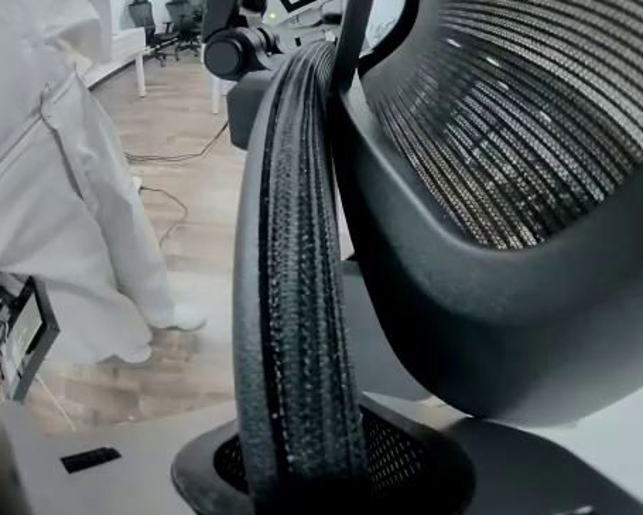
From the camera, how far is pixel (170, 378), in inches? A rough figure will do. Maybe 26 in.
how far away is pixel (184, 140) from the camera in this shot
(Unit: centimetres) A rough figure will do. It's about 134 cm away.
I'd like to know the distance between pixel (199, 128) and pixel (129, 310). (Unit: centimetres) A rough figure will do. Roughly 145 cm in a straight line.
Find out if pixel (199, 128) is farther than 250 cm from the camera no
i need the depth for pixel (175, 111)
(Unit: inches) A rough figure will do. The camera is 59 in from pixel (175, 111).
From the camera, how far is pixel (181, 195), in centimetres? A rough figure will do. Depth: 110 cm.
